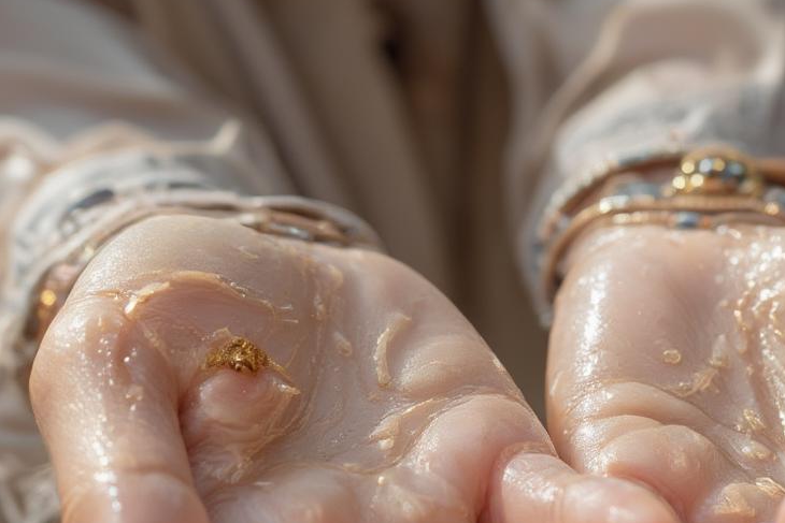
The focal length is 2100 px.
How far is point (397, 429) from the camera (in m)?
0.371
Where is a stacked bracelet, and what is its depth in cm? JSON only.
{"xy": [680, 200], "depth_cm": 42.7}
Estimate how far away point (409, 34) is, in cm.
55.6
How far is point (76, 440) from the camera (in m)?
0.339
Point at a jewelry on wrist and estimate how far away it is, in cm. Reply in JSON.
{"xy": [204, 205], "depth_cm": 41.6}
